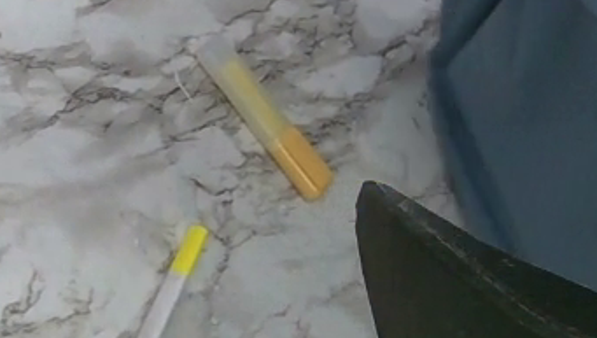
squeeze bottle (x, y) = No squeeze bottle in this image.
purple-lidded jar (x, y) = Not found.
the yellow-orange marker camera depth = 0.468m.
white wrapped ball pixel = White wrapped ball not found.
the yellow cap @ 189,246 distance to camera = 0.426m.
